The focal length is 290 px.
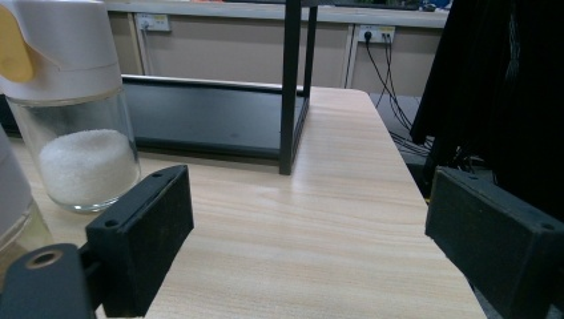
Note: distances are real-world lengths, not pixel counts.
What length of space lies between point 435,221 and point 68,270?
9.7 cm

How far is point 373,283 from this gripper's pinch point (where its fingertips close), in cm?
8.5

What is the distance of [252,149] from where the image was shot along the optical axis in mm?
256

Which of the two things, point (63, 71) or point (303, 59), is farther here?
point (303, 59)

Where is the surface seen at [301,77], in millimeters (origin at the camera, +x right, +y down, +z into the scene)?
(115, -472, 1637)

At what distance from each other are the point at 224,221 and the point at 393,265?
0.110m

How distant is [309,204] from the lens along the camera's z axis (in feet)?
0.715

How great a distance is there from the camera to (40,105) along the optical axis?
0.154m

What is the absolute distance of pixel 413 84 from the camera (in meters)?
1.575

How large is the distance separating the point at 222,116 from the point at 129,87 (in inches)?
7.56

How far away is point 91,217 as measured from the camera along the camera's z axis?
0.195 metres

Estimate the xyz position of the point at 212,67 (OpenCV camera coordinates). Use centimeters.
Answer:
(-39.6, -54.0, 165.9)

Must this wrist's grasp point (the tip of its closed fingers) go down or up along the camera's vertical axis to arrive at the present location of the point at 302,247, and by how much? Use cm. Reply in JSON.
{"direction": "down", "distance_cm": 4.6}

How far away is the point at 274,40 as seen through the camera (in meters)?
1.546

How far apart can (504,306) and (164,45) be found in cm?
184.7

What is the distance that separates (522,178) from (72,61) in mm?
1313

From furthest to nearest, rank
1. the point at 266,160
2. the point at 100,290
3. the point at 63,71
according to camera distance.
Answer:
the point at 266,160, the point at 63,71, the point at 100,290

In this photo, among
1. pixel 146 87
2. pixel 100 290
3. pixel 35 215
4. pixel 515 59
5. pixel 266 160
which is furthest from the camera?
pixel 515 59

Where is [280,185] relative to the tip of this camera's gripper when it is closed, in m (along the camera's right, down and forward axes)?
(-0.010, 0.012, 0.126)

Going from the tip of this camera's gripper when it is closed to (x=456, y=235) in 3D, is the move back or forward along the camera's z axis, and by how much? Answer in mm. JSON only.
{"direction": "back", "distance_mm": 30}

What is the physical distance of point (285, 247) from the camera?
0.586ft

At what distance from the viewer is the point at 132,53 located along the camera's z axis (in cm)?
165.5

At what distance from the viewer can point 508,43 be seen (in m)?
1.042

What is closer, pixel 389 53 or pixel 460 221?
pixel 460 221

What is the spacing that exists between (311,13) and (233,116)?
164mm

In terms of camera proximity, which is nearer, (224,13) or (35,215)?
(35,215)

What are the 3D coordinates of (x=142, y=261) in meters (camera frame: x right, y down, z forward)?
(-0.034, 0.025, 0.070)
